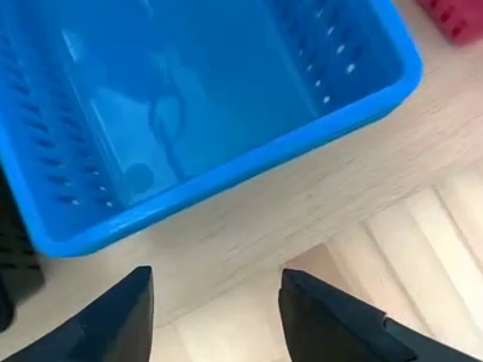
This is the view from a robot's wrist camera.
**Question:** Would you say the blue basket near (175, 104) is left or right of the gripper?
**Answer:** My answer: left.

**Question:** Tell me how much farther the gripper must advance to line up with the blue basket near (175, 104). A rough figure will do.
**Answer:** 10 centimetres from the fingertips.

